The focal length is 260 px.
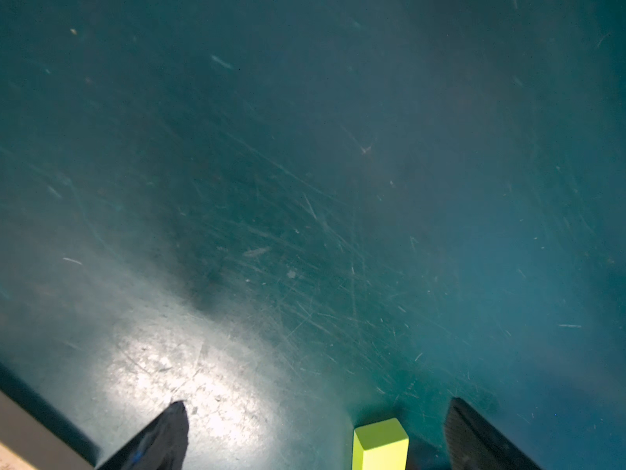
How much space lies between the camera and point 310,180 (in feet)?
0.384

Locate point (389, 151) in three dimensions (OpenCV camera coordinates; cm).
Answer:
(3.6, -3.6, 12.2)

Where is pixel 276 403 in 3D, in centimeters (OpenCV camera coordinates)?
(-2.0, 8.5, 14.1)

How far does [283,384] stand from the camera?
5.46 inches

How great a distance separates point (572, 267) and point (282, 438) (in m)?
0.209

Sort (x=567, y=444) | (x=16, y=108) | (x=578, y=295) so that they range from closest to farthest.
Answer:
1. (x=16, y=108)
2. (x=578, y=295)
3. (x=567, y=444)

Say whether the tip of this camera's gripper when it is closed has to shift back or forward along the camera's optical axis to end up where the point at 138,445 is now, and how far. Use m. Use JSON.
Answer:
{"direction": "back", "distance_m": 0.025}

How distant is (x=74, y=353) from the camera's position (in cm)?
11.1

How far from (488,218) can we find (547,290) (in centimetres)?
7.6

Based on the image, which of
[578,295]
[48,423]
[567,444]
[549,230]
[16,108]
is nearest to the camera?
[16,108]

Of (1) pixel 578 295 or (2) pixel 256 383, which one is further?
(1) pixel 578 295

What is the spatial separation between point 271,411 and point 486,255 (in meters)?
0.146

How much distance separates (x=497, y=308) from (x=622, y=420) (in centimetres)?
22.1

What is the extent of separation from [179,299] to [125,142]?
0.202ft

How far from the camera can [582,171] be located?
0.151 metres

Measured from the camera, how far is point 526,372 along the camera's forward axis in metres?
0.184

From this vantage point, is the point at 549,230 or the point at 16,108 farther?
the point at 549,230

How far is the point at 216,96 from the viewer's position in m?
0.102

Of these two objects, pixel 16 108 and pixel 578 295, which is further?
pixel 578 295

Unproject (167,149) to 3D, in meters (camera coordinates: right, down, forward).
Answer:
(-0.055, -0.031, 0.102)

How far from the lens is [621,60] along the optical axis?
13.8 cm

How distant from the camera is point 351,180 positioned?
0.121m

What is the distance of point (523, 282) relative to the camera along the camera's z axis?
6.35 inches

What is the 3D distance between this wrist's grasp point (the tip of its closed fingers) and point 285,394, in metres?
0.057

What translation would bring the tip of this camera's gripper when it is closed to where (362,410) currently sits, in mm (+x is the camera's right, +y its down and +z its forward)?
(28, 47, 62)

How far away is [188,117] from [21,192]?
0.063 m

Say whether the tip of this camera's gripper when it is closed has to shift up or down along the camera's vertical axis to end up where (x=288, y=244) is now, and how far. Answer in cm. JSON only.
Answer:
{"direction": "up", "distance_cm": 4.8}
